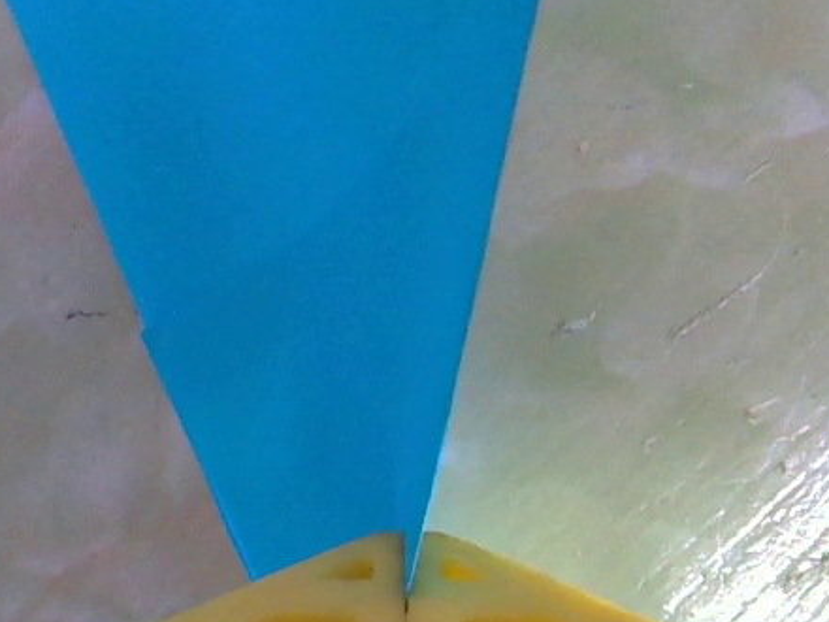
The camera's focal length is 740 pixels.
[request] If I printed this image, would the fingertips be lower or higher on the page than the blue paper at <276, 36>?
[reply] Lower
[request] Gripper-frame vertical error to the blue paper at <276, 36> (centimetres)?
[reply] Up by 5.1 cm
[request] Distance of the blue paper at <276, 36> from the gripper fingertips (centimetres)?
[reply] Approx. 7.7 cm
